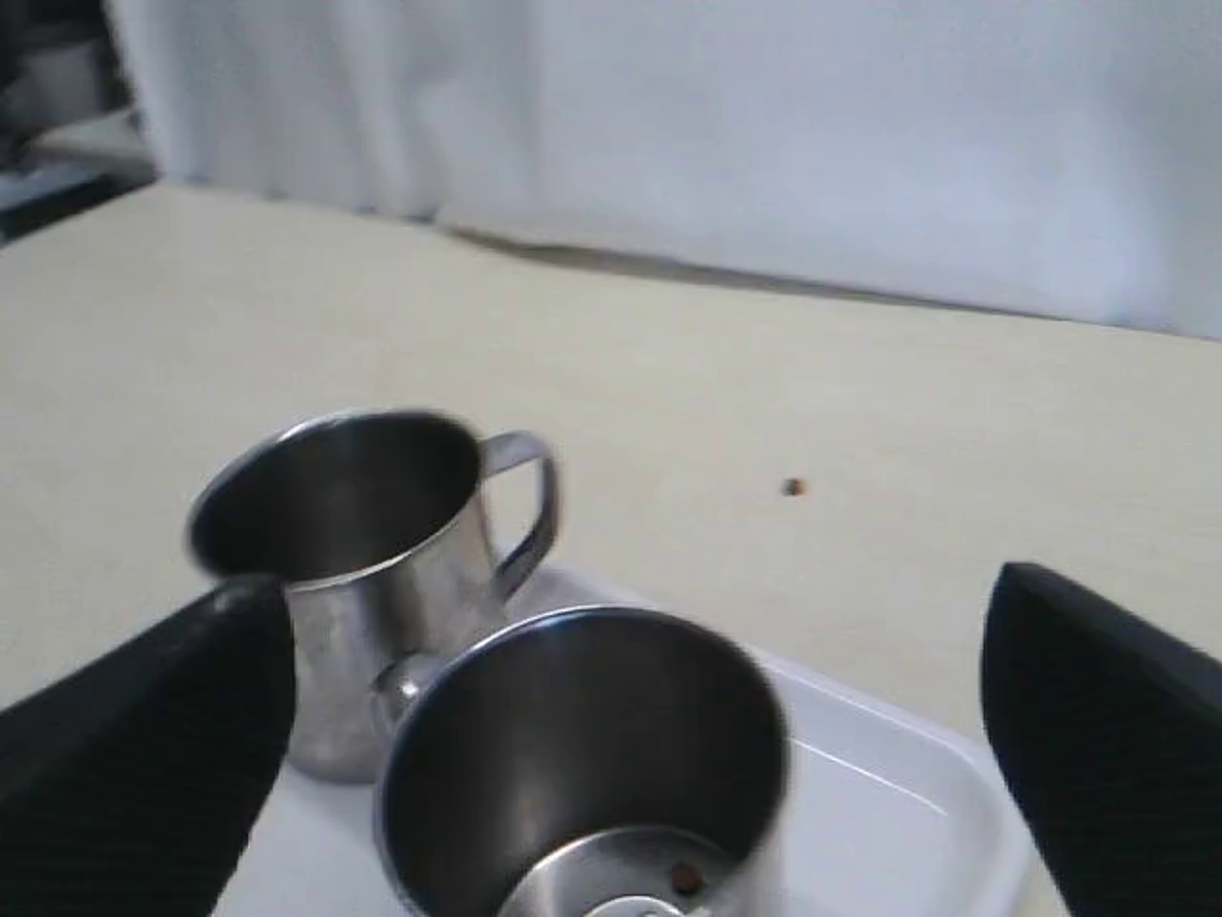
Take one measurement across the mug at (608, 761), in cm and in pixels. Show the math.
True span ~ 7.9 cm
Edge pixels: (388, 761), (787, 761)
Span in the image = 787 - 388 = 399 px
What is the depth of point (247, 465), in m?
0.29
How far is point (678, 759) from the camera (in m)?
0.23
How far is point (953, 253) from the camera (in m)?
0.48
